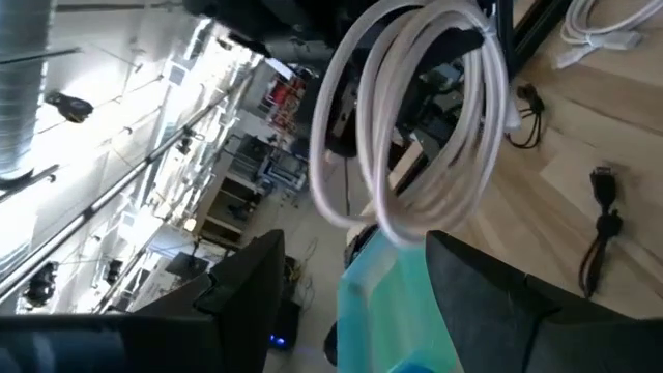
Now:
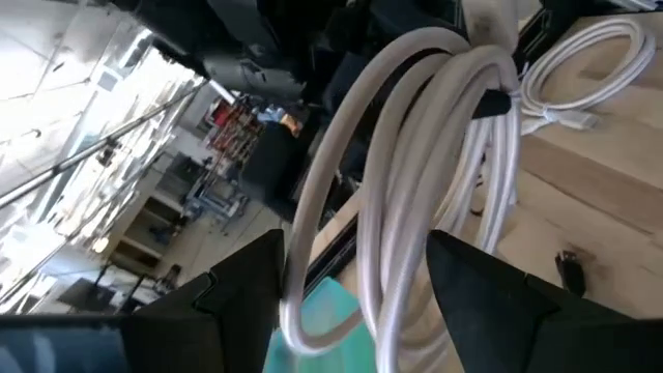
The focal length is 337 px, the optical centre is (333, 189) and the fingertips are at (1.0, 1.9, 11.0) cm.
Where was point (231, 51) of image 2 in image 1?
[284, 33]
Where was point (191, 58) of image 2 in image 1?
[255, 43]
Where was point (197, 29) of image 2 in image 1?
[258, 20]
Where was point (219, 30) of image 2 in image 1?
[272, 18]
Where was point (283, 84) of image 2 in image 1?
[321, 51]
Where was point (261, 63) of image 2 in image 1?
[302, 37]
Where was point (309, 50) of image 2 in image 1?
[335, 20]
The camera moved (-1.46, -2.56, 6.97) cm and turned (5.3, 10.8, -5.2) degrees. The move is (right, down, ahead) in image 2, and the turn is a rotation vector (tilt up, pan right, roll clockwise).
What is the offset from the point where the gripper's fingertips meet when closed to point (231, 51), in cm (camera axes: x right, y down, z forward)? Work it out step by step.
Match in image 1: (284, 33)
Lens distortion: small
Corrected for the turn = (284, 33) rotated by (-5.3, -10.8, 5.2) degrees = (233, 57)
Parallax in y = 57 - 51 = 6 px, too small to triangulate
Estimated depth ≈ 20.8 cm
Right of the camera = (x - centre x) × depth / focal length = (231 - 333) × 20.8 / 337 = -6.3 cm
Down from the camera = (y - centre y) × depth / focal length = (51 - 189) × 20.8 / 337 = -8.5 cm
Offset = (right, down, depth) - fingertips = (-6.3, -8.5, 20.8) - (1.0, 1.9, 11.0) = (-7.3, -10.4, 9.8) cm
Between the fingers? no
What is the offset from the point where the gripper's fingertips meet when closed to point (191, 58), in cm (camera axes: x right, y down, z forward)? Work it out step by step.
Match in image 1: (255, 43)
Lens distortion: small, but there's too little parallax to triangulate reliably
Estimated depth ≈ 21.7 cm
Right of the camera ≈ -9.3 cm
Down from the camera ≈ -8.5 cm
Offset = (right, down, depth) - fingertips = (-9.3, -8.5, 21.7) - (1.0, 1.9, 11.0) = (-10.3, -10.4, 10.7) cm
Between the fingers? no
